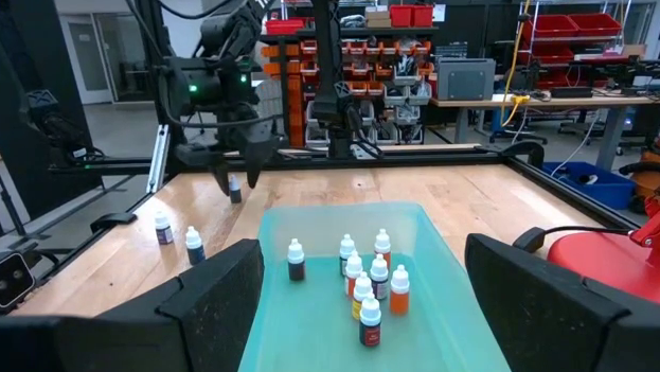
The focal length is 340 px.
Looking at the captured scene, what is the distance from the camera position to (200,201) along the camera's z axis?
1.963 ft

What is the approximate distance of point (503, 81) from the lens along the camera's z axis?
2.64 metres

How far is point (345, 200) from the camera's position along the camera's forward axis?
1.918ft

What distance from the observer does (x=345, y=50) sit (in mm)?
2093

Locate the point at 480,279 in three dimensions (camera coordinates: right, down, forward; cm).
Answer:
(4.2, 2.6, 9.6)

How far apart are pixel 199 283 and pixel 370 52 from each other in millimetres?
2189

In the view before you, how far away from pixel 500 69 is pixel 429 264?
324.9 cm

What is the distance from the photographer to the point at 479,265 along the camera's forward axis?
96mm

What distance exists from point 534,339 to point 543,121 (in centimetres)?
431.1

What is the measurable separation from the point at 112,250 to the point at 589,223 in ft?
2.17

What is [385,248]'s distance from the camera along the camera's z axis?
1.259 feet

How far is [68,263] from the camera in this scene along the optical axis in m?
0.43

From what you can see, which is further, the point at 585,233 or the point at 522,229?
the point at 522,229

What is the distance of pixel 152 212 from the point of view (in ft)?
1.85

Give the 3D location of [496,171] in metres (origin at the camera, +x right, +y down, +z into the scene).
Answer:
(0.337, -0.030, 0.689)

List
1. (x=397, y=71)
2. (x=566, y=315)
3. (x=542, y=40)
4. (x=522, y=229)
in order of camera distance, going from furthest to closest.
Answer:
(x=542, y=40), (x=397, y=71), (x=522, y=229), (x=566, y=315)

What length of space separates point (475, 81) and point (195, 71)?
1.99m

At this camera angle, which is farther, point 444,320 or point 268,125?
point 268,125

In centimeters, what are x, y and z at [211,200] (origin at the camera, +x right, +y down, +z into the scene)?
(-20.8, 2.6, 60.2)

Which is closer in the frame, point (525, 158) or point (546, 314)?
point (546, 314)

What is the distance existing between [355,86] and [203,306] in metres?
2.25

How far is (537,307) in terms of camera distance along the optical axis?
0.240 ft

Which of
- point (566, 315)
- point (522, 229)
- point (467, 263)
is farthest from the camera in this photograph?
point (522, 229)
